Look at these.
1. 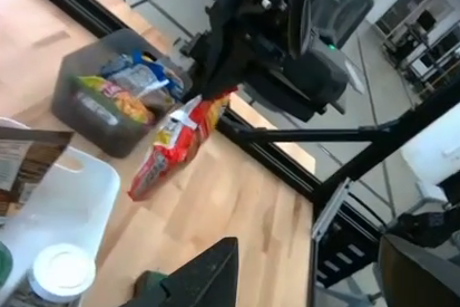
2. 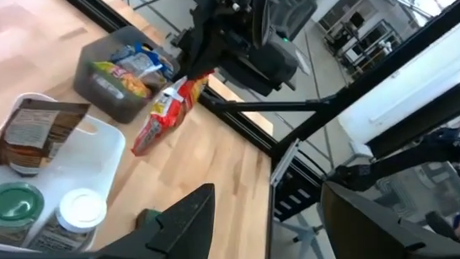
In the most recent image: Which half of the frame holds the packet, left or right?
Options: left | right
left
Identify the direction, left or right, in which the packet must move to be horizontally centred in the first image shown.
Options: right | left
right
